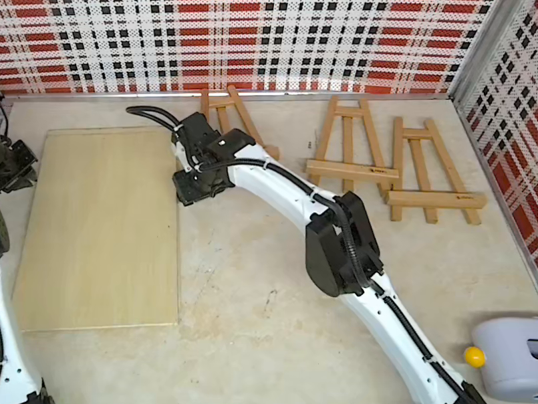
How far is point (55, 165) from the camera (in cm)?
109.4
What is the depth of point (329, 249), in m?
0.650
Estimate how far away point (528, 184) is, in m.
1.019
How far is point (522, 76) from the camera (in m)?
1.031
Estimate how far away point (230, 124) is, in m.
1.170
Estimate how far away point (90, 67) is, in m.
1.224
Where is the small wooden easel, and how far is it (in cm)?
(473, 203), 98.8 cm
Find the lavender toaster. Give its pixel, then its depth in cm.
(528, 361), 74.4 cm
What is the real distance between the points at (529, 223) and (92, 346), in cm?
90.6
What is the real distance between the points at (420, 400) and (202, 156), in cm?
46.4
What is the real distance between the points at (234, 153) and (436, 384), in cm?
42.3
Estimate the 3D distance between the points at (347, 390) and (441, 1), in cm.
81.9
